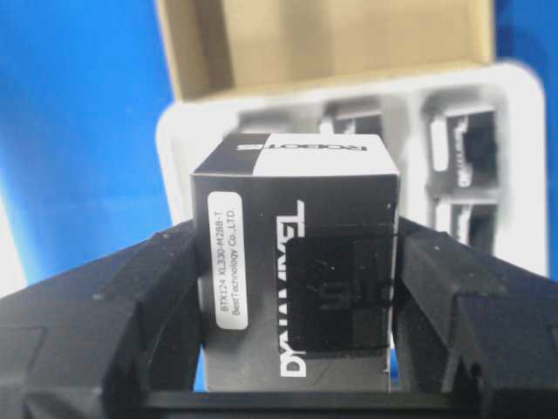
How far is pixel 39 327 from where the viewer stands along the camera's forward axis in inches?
3.24

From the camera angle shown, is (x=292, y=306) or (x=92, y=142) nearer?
(x=292, y=306)

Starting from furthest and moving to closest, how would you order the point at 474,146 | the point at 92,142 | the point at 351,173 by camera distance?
the point at 92,142
the point at 474,146
the point at 351,173

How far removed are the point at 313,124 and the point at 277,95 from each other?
0.043 meters

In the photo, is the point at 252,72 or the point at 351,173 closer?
the point at 351,173

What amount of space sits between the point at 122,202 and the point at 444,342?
17.54 inches

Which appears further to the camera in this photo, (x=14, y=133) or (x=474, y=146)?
(x=14, y=133)

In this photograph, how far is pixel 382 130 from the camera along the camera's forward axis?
0.427 m

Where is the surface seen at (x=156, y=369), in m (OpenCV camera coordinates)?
(-0.025, 0.032, 0.118)

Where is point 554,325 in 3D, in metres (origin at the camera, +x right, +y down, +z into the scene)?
(0.041, 0.016, 0.083)

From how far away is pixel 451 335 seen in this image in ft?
0.338

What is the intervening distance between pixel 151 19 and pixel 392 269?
401 mm

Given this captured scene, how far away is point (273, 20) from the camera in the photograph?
0.451 metres

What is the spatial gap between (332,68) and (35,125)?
0.880 feet

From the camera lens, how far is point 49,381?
0.260 feet

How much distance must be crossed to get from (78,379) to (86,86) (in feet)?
1.492

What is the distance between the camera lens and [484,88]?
0.423 metres

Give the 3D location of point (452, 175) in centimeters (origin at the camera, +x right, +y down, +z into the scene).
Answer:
(13.0, -3.1, 41.8)

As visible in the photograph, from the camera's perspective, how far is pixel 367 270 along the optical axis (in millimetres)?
128

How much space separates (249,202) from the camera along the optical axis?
124 millimetres

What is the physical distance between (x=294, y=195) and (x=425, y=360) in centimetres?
4.5

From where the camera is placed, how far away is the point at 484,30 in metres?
0.397

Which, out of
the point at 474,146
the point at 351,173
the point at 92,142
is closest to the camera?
the point at 351,173
